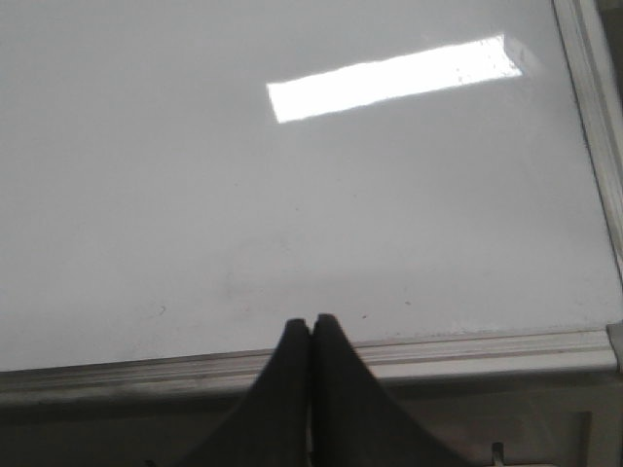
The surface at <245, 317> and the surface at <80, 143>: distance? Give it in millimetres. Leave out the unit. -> 148
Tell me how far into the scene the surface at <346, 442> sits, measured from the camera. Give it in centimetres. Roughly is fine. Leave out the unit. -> 7
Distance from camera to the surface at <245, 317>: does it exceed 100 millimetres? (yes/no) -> Yes.
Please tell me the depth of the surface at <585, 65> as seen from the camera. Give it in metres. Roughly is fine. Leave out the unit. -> 0.24
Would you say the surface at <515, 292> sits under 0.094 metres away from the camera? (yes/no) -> No.
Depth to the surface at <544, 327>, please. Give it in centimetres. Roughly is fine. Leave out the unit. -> 22
